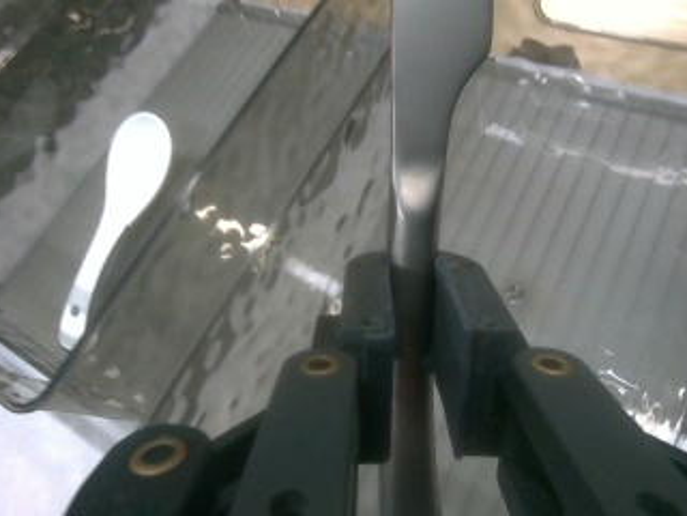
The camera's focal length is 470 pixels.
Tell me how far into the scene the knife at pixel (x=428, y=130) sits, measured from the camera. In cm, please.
8.0 cm.
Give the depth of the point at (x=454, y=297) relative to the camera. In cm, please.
Roughly 7.6 cm from the viewpoint.
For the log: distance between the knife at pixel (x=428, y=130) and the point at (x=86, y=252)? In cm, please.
Roughly 25.6 cm in a straight line.
